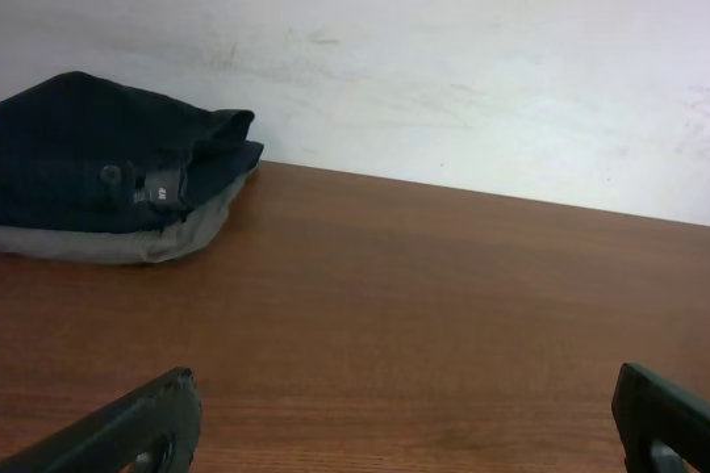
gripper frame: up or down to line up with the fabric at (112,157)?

Down

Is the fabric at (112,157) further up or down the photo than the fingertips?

Up

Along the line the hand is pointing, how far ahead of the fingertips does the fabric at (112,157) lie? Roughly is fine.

0.29 m

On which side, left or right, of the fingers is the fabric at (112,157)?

Left

